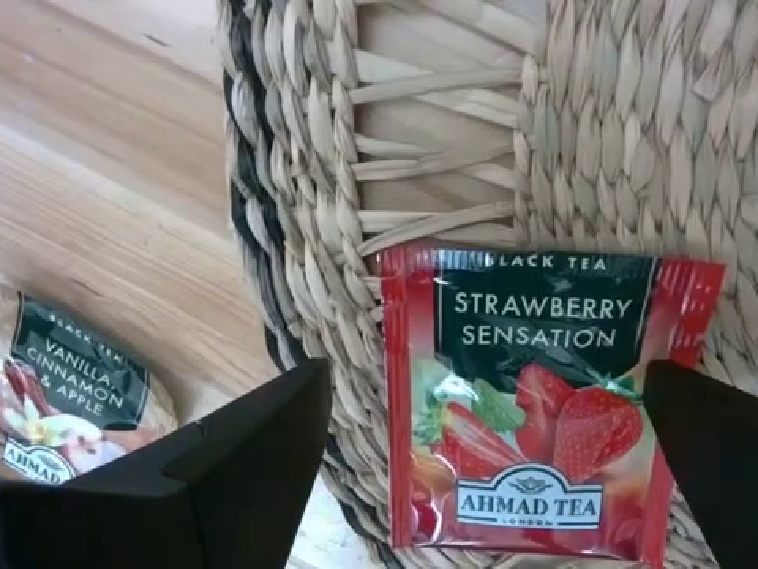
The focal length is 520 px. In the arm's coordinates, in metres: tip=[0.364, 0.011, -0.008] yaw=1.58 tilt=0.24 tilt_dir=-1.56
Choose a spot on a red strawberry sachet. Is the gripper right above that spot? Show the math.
Red strawberry sachet: at (544, 402)
Spot straight below the gripper: (492, 374)
Offset right in the image ~ 0.011 m
Offset up in the image ~ -0.002 m
Image right, in the arm's axes = (cos(yaw), sin(yaw)) = (cos(1.58), sin(1.58)) = (-0.009, 1.000)
Image up, in the arm's axes = (-sin(yaw), cos(yaw)) = (-1.000, -0.009)
Move = offset right * image right + offset up * image up = 0.011 * (-0.009, 1.000) + (-0.002) * (-1.000, -0.009) = (0.002, 0.011) m
Goal = tip + move = (0.364, 0.011) + (0.002, 0.011) = (0.366, 0.022) m
Distance to move = sqrt(0.002**2 + 0.011**2) = 0.011 m
Lined up (within 0.02 m)? 0.011 < 0.02, so yes
